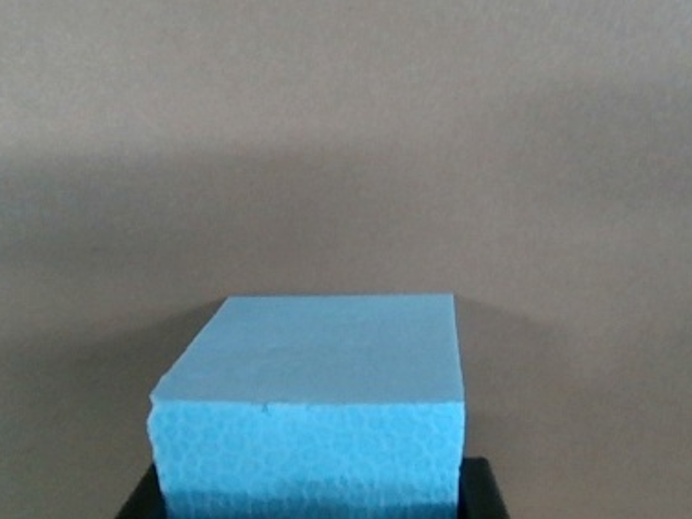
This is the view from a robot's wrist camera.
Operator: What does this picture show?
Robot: A light blue block sits between dark gripper fingers at the bottom of the view, against a plain grey-brown surface.
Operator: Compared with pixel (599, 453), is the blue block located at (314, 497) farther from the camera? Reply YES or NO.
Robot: NO
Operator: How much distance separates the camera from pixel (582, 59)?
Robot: The camera is 16.5 cm from pixel (582, 59).
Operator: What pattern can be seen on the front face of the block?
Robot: It has a bumpy, cell-like pattern of small rounded shapes.
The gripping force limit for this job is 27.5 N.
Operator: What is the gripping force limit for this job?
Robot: The gripping force limit is 27.5 N.
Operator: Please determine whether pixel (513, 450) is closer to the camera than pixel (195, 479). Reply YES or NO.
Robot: NO
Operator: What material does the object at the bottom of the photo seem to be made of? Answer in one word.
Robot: Foam
